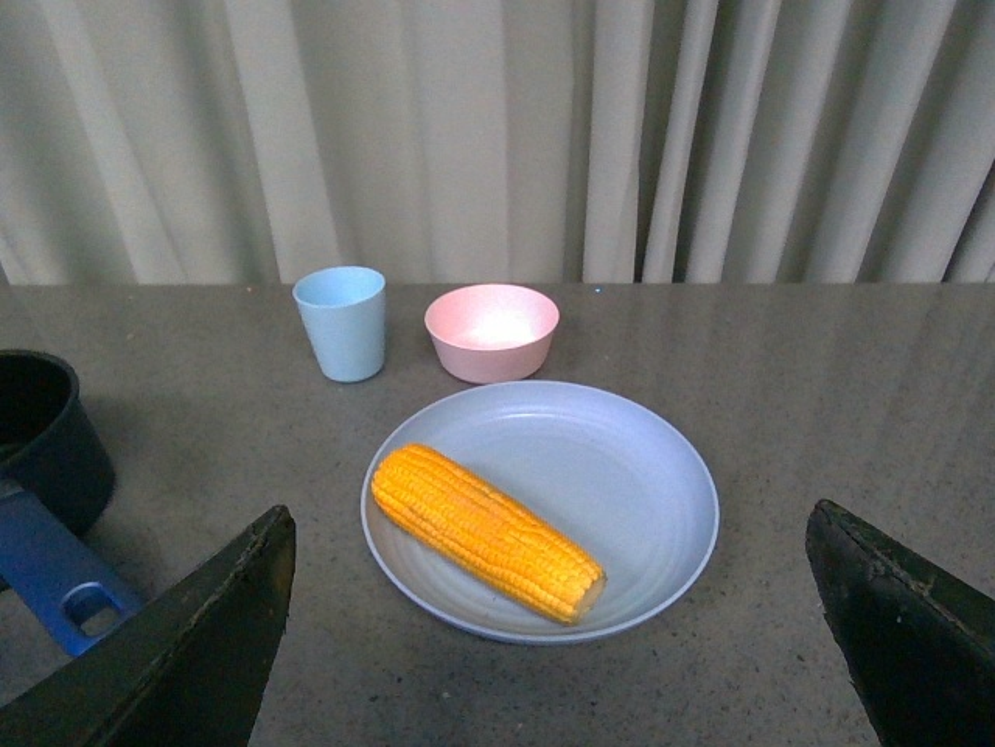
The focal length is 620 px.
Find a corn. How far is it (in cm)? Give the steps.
Pixel: (429, 497)
Opposite edges: (382, 464), (593, 601)
Apparent size = sqrt((593 - 382)^2 + (601 - 464)^2) = 252 px
True size ≈ 15.7 cm
Depth = focal length * true size / apparent size = 620 * 15.7 / 252 = 38.6 cm
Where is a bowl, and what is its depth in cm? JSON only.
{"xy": [492, 327], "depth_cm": 61.3}
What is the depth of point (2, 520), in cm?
31.8
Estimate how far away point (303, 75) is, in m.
0.585
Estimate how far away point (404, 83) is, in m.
0.617
